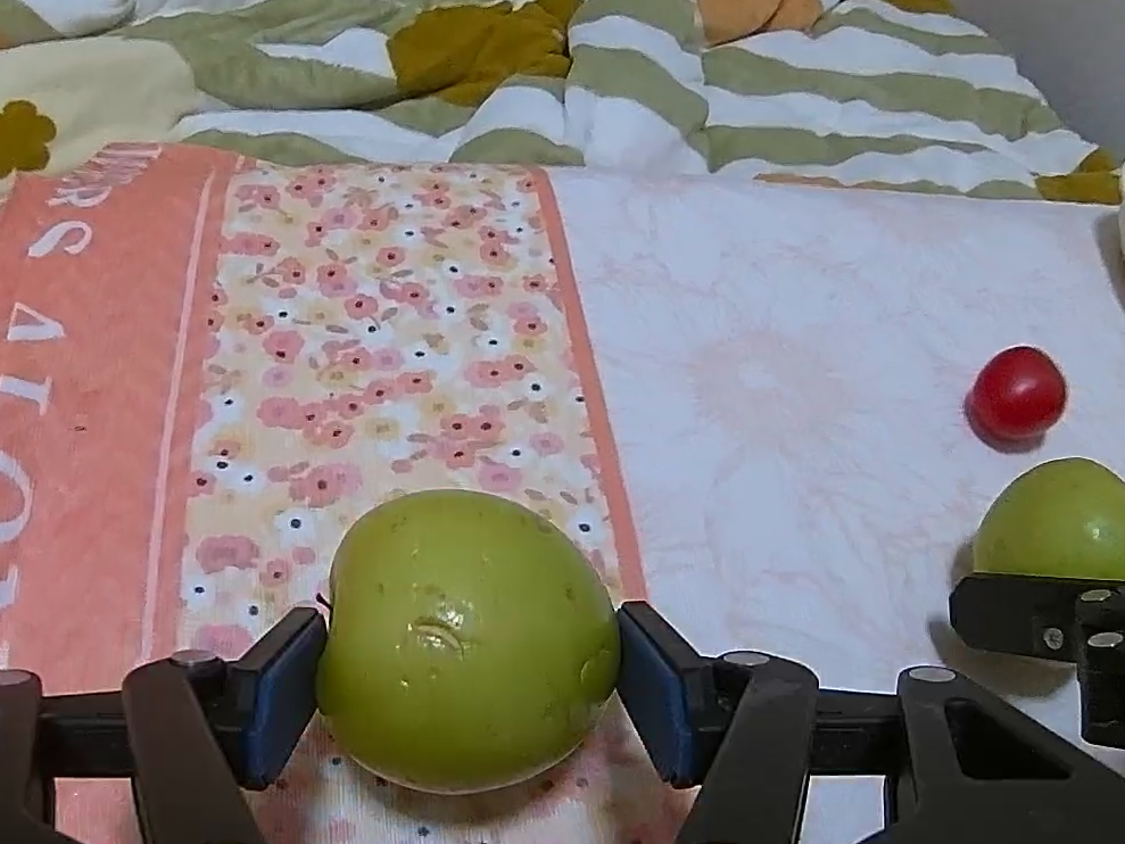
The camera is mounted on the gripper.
Query: Measured side to side, is the green fruit at (471, 659) larger than 3 centimeters? Yes or no?
Result: yes
Query: which is deeper the small red tomato or the green fruit at (471, 659)
Result: the small red tomato
